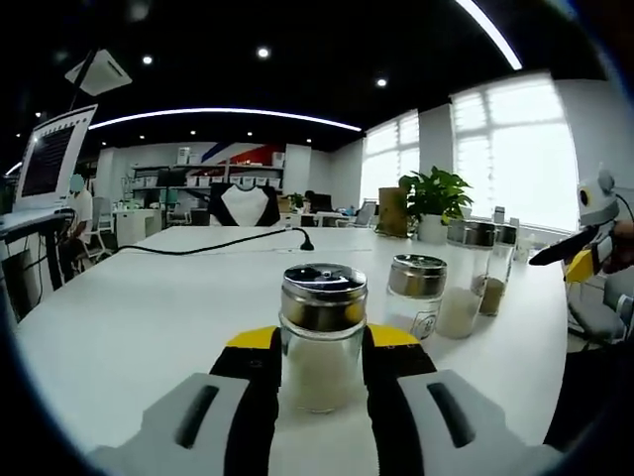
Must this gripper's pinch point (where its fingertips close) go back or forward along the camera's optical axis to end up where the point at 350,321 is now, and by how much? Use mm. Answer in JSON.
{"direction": "back", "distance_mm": 37}

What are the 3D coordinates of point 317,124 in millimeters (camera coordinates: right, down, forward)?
(-157, -2692, 4533)

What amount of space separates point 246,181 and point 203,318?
4988 mm

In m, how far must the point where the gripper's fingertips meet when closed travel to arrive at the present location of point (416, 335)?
0.07

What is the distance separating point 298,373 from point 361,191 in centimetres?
457.5

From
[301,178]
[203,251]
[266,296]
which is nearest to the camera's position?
[266,296]

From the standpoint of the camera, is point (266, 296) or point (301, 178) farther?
point (301, 178)

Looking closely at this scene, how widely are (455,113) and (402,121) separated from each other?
1187 millimetres

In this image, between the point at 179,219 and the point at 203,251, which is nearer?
the point at 203,251

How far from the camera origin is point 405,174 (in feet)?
10.48

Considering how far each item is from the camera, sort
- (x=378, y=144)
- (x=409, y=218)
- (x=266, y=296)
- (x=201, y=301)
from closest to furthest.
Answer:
1. (x=201, y=301)
2. (x=266, y=296)
3. (x=409, y=218)
4. (x=378, y=144)

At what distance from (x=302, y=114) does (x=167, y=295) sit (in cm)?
388.9

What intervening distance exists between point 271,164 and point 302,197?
2232 millimetres

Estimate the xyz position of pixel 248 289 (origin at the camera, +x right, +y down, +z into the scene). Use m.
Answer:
(-0.109, 0.077, 0.280)

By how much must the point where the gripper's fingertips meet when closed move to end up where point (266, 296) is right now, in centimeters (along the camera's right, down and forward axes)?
(-7.4, 3.1, 14.1)

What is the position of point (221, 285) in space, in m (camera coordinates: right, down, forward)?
(-0.153, 0.074, 0.279)

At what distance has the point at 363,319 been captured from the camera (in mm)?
95

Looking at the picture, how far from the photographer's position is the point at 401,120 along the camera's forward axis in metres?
3.16

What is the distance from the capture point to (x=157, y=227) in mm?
2894

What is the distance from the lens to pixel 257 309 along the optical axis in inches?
8.82

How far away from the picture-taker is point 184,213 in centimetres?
397.8

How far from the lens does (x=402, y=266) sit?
0.13 meters

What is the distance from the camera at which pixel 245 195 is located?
1241mm

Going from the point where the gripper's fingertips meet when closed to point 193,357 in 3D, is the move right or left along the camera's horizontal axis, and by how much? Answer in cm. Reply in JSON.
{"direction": "left", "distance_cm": 10.3}

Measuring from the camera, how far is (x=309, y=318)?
8.4 centimetres

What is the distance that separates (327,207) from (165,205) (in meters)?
2.92
